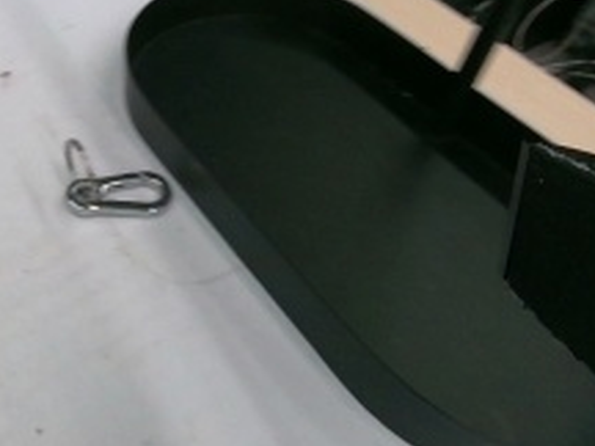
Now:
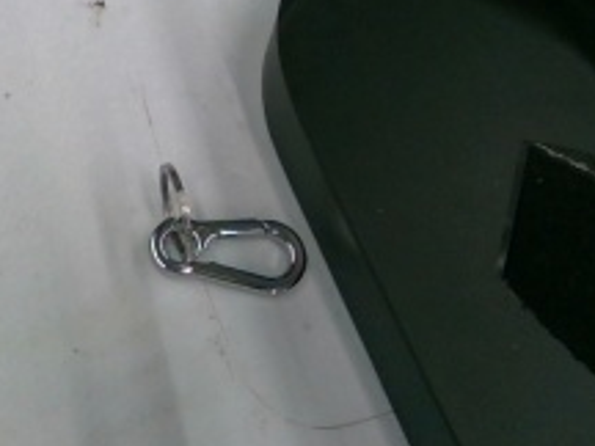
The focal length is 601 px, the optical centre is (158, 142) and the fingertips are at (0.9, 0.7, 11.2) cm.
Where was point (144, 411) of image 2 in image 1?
[79, 296]
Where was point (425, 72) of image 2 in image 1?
[231, 82]
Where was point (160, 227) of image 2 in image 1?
[71, 185]
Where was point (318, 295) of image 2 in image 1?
[183, 210]
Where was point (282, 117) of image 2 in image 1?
[143, 116]
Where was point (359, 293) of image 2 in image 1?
[213, 204]
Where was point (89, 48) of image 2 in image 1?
[2, 100]
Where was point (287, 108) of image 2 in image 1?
[147, 109]
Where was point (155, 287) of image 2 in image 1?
[74, 225]
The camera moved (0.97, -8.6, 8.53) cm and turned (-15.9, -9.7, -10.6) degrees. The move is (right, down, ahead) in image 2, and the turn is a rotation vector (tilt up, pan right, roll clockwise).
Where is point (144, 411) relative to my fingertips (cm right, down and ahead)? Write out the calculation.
Same point in image 1: (79, 296)
Lens distortion: small
Corrected for the turn = (79, 296) rotated by (15.9, 9.7, 10.6) degrees = (171, 119)
Disparity in y = 119 - 411 = -292 px
Pixels from centre = 119 - 142 = -23 px
Depth = (focal length · move down - pixels from centre · move ahead) / disparity = (601 · (-8.6) - (-23) · 8.53) / (-292) = (-5168.6 - (-196.19)) / (-292) = -4972.41 / (-292) = 17.0 cm
Right of the camera = (x - centre x) · depth / focal length = (144 - 158) · 17.0 / 601 = -0.4 cm
Down from the camera = (y - centre y) · depth / focal length = (411 - 142) · 17.0 / 601 = 7.6 cm
Offset = (right, down, depth) - fingertips = (-0.4, 7.6, 17.0) - (0.9, 0.7, 11.2) = (-1.3, 6.9, 5.8) cm
If I closed now, would that point be between the fingertips? no
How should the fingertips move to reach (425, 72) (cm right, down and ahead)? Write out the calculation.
Same point in image 1: (231, 82)
Lens distortion: small
Corrected for the turn = (231, 82) rotated by (15.9, 9.7, 10.6) degrees = (374, -75)
Disparity in y = -75 - 72 = -147 px
Pixels from centre = -75 - 142 = -217 px
Depth = (focal length · move down - pixels from centre · move ahead) / disparity = (601 · (-8.6) - (-217) · 8.53) / (-147) = (-5168.6 - (-1851.01)) / (-147) = -3317.59 / (-147) = 22.6 cm
Right of the camera = (x - centre x) · depth / focal length = (425 - 158) · 22.6 / 601 = 10.0 cm
Down from the camera = (y - centre y) · depth / focal length = (72 - 142) · 22.6 / 601 = -2.6 cm
Offset = (right, down, depth) - fingertips = (10.0, -2.6, 22.6) - (0.9, 0.7, 11.2) = (9.1, -3.3, 11.4) cm
If I closed now, would that point be between the fingertips? no
